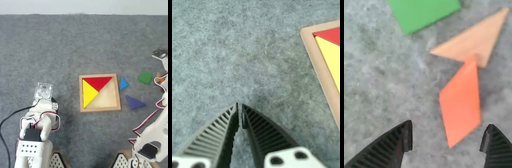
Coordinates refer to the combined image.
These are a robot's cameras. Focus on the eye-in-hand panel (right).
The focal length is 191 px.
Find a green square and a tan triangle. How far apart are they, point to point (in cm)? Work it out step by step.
Green square: at (423, 7), depth ≈ 11.3 cm
Tan triangle: at (474, 39), depth ≈ 12.4 cm
Offset across the image ≈ 3.6 cm
Depth offset = 12.4 − 11.3 = 1.1 cm
Total distance = √(offset across the image² + depth offset²) = √(3.6² + 1.1²) = 3.8 cm
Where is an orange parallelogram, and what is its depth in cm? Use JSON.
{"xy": [461, 103], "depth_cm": 13.8}
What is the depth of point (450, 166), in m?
0.176
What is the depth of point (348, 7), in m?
0.123
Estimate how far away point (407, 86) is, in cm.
14.3
